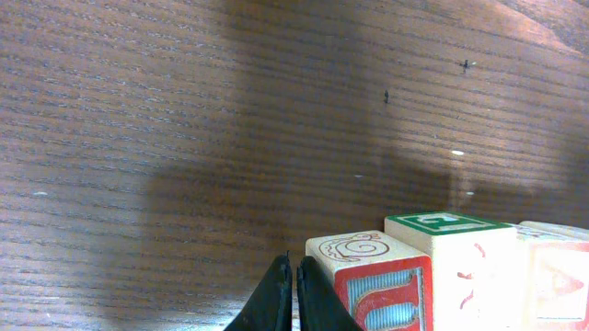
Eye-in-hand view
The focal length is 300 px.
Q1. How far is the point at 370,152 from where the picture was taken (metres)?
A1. Approx. 0.112 m.

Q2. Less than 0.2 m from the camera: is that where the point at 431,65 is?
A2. Yes.

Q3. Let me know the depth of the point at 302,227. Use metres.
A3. Approx. 0.106 m.

